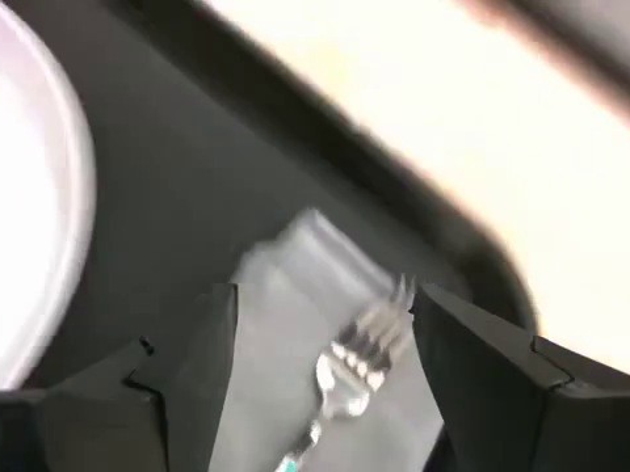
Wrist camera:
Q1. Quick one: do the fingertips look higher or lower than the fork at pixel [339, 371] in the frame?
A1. In the frame, the fingertips appear higher than the fork at pixel [339, 371].

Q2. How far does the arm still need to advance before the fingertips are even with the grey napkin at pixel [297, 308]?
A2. Around 0.079 meters to go.

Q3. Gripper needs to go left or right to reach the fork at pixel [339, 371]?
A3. From what I can see, right.

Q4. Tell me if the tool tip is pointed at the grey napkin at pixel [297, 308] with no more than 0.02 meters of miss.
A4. Nope.

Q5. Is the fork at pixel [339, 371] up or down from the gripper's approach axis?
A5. In gripper coordinates, the vertical direction toward the fork at pixel [339, 371] is down.

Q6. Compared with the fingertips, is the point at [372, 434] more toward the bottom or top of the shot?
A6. The point at [372, 434] is closer to the bottom edge than the fingertips.

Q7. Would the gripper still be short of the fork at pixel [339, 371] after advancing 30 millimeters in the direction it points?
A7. Yep.

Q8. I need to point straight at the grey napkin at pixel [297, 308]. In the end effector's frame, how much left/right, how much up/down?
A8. Move 0.009 meters to the left and 0.047 meters down.

